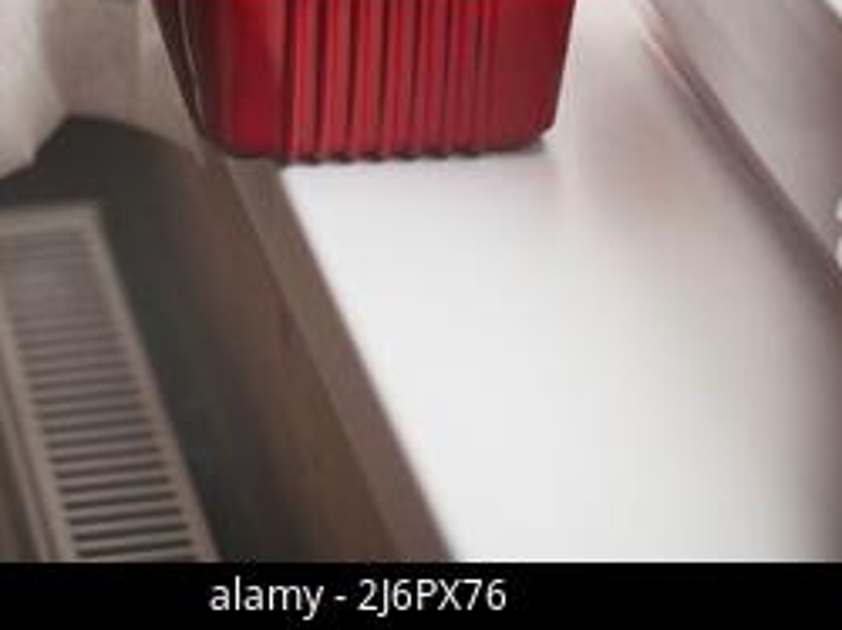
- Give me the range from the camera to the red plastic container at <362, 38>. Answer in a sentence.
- The estimated depth of the red plastic container at <362, 38> from the camera is 147 cm.
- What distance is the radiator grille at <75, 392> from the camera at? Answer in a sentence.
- The photo places the radiator grille at <75, 392> at a depth of 181 cm.
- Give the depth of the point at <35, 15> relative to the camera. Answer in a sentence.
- The point at <35, 15> appears at a camera distance of 166 cm.
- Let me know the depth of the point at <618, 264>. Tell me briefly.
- The point at <618, 264> is at a depth of 144 cm.
